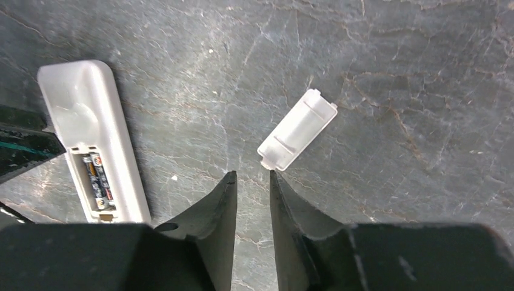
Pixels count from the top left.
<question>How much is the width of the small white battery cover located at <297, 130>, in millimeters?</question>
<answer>25 mm</answer>
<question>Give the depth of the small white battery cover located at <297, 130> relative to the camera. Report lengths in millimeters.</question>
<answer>173 mm</answer>
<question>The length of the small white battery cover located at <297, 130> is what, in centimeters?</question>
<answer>6.1 cm</answer>
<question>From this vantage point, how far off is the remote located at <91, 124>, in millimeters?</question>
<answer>173 mm</answer>
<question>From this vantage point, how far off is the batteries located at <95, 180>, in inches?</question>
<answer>7.4 in</answer>
